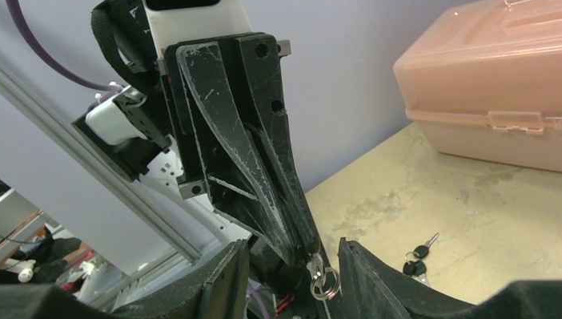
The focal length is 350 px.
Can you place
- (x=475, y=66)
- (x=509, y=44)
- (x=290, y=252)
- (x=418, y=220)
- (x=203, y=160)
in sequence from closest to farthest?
(x=290, y=252), (x=203, y=160), (x=509, y=44), (x=475, y=66), (x=418, y=220)

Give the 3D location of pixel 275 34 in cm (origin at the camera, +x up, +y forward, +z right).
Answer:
(26.0, 72.6, -1.0)

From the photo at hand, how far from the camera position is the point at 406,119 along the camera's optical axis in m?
0.848

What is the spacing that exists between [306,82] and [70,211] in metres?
0.618

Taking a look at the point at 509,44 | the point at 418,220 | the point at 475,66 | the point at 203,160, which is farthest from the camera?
the point at 418,220

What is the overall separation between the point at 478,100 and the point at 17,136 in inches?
34.07

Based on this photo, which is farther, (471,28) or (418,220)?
(418,220)

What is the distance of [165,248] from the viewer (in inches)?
35.63

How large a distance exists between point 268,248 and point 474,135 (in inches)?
15.02

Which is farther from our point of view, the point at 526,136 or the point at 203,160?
the point at 526,136

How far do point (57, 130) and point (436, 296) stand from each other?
32.02 inches

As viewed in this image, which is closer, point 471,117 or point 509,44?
point 509,44

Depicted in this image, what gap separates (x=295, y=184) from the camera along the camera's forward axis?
0.177 meters

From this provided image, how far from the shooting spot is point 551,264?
40.8 cm

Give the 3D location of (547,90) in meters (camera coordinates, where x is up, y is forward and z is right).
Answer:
(0.084, 0.408, 0.329)

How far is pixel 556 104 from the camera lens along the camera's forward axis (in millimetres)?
409

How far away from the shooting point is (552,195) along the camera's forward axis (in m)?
0.472

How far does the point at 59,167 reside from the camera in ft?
2.546

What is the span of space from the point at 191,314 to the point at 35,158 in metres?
0.848

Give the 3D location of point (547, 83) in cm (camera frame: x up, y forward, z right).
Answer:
(9.2, 40.3, 32.4)

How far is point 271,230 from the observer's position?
0.577 ft

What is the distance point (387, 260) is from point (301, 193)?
0.280 ft

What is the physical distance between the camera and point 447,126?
575mm
